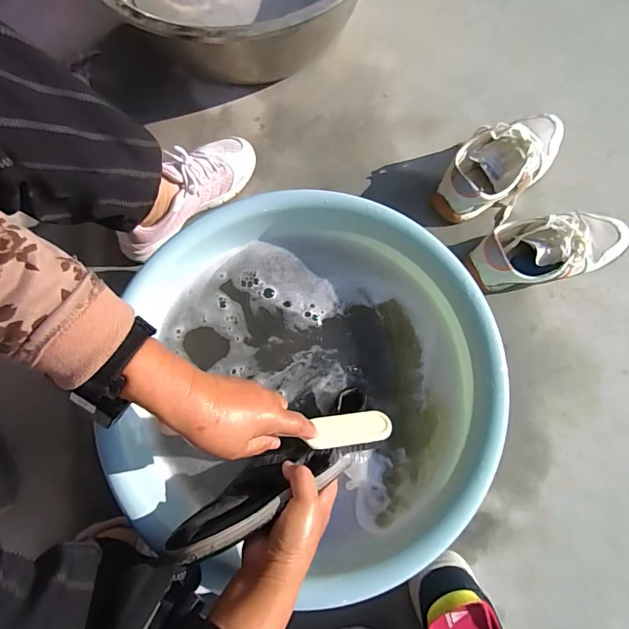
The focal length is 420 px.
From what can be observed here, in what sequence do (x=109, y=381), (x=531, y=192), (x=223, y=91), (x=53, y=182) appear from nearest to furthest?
(x=109, y=381) → (x=53, y=182) → (x=531, y=192) → (x=223, y=91)

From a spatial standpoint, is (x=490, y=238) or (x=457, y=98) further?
(x=457, y=98)

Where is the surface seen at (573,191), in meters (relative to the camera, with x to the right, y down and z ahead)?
(0.420, -0.200, 0.677)

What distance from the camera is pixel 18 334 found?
0.28 m

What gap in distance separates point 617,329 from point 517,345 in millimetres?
151

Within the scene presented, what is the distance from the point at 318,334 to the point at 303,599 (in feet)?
0.91

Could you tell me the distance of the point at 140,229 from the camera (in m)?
0.59

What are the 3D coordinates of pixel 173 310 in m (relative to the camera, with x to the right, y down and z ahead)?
(-0.178, -0.004, 0.529)

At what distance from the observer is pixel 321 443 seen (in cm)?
43.2

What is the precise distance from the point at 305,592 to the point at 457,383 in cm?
27.4

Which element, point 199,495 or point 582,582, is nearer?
point 199,495

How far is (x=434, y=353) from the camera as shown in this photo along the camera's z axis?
1.675 feet

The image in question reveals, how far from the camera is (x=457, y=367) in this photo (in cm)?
49.8

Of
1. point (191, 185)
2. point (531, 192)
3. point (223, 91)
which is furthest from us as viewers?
point (223, 91)

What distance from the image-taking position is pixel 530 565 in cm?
54.0

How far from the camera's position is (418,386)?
1.659 feet

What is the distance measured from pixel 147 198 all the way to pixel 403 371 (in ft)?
1.31

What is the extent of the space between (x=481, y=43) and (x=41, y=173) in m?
0.74

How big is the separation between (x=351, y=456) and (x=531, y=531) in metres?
0.29

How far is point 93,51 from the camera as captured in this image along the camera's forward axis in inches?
29.75

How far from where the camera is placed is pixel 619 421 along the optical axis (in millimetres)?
584

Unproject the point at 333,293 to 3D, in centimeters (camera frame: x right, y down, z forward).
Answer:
(2.4, -2.7, 53.7)

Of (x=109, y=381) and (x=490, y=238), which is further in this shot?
(x=490, y=238)
